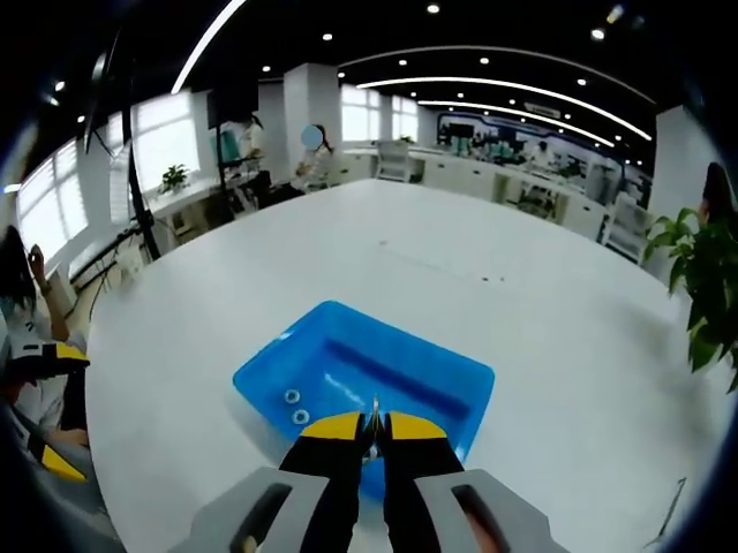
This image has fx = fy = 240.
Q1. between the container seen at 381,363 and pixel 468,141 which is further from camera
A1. pixel 468,141

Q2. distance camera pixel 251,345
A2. 9.9 in

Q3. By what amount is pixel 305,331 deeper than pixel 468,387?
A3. 1.5 in

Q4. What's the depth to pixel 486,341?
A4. 10.0 in

